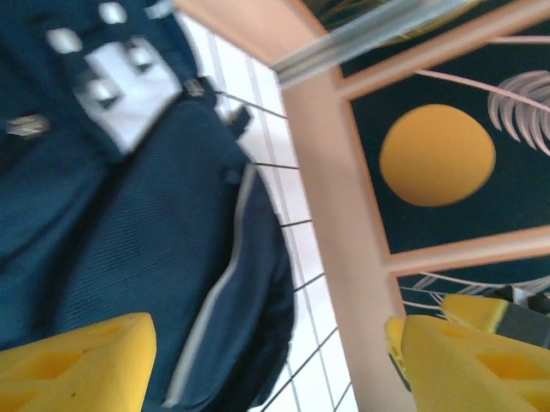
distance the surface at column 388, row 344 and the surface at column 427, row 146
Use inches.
About 15.3 inches, straight-line.
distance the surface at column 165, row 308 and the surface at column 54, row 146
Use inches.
About 4.7 inches, straight-line.
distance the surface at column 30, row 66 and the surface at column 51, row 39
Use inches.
About 1.1 inches, straight-line.
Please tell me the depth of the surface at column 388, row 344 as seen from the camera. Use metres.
Approximately 0.342 metres.
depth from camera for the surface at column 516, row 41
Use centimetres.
53.2 centimetres or so.
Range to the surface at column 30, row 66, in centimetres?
The depth is 18.9 centimetres.
